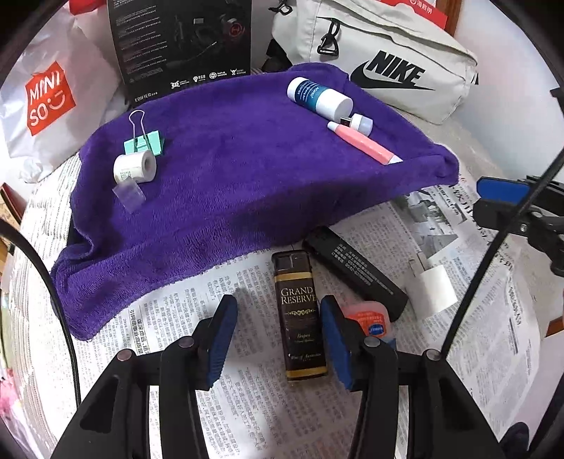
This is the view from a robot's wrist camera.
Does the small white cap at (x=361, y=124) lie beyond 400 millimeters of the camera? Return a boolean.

False

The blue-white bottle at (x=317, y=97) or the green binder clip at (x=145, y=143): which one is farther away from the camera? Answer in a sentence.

Of the blue-white bottle at (x=317, y=97) and the green binder clip at (x=145, y=143), the camera is farther from the blue-white bottle.

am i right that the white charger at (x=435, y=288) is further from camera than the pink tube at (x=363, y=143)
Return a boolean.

False

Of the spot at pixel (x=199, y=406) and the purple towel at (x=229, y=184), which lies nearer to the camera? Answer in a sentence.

The nearer to the camera, of the spot at pixel (x=199, y=406) and the purple towel at (x=229, y=184), is the spot at pixel (x=199, y=406).

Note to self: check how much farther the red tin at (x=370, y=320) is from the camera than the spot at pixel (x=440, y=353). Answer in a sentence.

From the camera, the red tin at (x=370, y=320) is more distant than the spot at pixel (x=440, y=353) by 44 millimeters.

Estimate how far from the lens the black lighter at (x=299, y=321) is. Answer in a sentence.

The depth of the black lighter at (x=299, y=321) is 112 millimeters.

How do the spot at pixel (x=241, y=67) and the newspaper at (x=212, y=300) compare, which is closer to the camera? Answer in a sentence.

Looking at the spot at pixel (x=241, y=67) and the newspaper at (x=212, y=300), what sits nearer the lens is the newspaper at (x=212, y=300).

